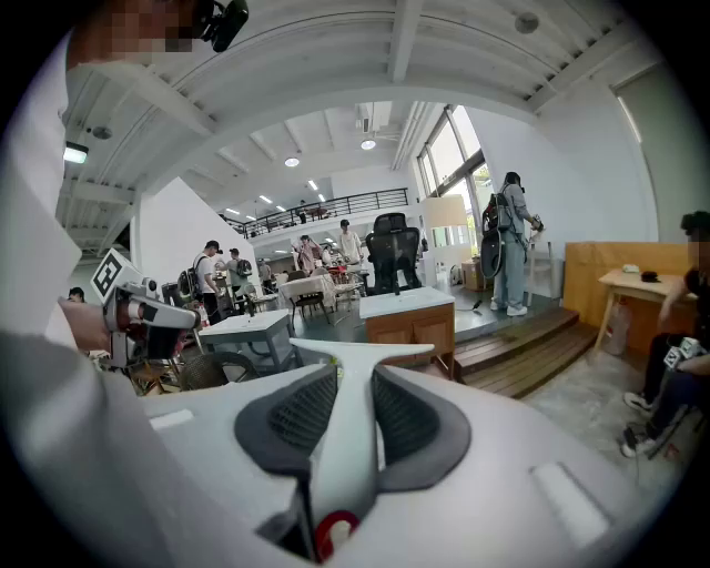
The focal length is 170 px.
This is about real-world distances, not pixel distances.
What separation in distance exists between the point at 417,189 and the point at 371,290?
549.4 centimetres

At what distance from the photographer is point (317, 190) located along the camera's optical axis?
6129mm

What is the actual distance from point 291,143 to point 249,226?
11.968 feet

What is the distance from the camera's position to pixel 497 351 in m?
1.127

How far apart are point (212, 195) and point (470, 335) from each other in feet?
29.594

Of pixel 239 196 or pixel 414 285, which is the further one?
pixel 239 196

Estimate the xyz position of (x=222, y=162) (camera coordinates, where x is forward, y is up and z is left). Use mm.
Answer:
(4366, 4371, 4915)

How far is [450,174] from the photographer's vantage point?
12.171 feet

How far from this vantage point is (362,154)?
5.708 metres

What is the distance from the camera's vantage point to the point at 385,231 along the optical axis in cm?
144.2

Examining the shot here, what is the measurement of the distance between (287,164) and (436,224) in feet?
17.977

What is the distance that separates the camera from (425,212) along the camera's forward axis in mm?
3389

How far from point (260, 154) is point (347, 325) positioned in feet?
22.443

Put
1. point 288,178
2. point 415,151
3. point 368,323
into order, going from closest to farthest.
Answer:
point 368,323 → point 415,151 → point 288,178

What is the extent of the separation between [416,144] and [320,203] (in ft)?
13.554

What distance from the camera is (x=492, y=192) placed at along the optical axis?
8.585 ft

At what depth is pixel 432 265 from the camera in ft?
11.535

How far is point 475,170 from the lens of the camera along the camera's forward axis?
2879 millimetres

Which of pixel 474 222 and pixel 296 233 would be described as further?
pixel 296 233

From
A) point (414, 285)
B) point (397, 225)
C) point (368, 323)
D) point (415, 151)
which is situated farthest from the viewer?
point (415, 151)

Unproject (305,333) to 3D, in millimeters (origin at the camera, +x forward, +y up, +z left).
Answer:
(2199, -714, 701)

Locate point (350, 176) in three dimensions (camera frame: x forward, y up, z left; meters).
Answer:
(6.091, 4.210, 0.263)

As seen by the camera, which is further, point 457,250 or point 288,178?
point 288,178
